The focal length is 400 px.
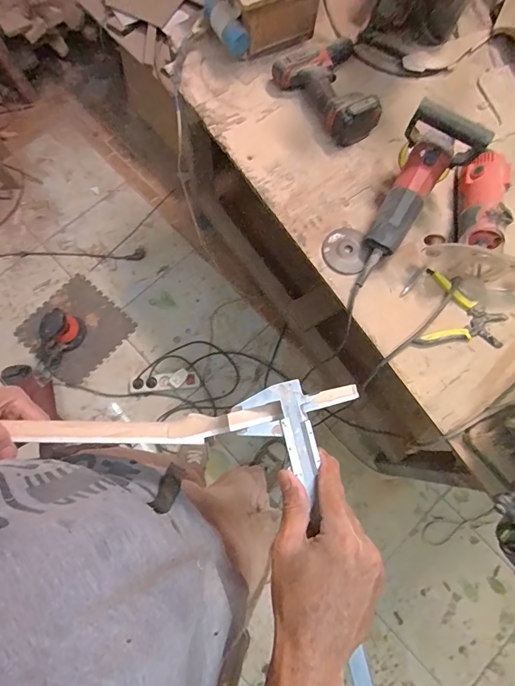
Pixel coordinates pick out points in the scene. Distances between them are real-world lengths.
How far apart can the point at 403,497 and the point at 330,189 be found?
0.997m

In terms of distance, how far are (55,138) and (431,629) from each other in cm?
213.6

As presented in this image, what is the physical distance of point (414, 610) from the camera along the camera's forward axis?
120.0cm

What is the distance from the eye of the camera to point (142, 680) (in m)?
0.210

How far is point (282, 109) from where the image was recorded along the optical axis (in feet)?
2.620

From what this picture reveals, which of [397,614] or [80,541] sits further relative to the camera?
[397,614]

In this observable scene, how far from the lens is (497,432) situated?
0.616 metres

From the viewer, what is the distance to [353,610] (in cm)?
29.5

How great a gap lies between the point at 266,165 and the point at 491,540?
1.280 meters

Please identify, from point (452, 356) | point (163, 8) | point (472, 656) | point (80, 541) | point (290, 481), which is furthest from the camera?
point (163, 8)

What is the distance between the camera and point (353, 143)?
0.771 meters

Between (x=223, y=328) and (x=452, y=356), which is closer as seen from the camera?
(x=452, y=356)

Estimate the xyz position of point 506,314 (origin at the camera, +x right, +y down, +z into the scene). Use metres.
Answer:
(0.435, -0.050, 0.700)

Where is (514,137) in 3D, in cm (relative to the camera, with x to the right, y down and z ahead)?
(50.9, -40.8, 79.4)

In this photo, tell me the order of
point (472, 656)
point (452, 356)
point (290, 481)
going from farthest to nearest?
point (472, 656) > point (452, 356) > point (290, 481)

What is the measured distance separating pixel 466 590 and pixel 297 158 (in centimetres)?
132.4

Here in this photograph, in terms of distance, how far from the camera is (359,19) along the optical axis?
0.857 meters

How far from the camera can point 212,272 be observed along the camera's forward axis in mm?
1441

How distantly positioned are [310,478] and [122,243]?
1.333 m

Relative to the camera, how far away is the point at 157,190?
1532 millimetres

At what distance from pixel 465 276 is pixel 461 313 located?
0.064 metres

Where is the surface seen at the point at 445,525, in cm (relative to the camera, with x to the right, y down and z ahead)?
(58.9, 57.2, 125.7)
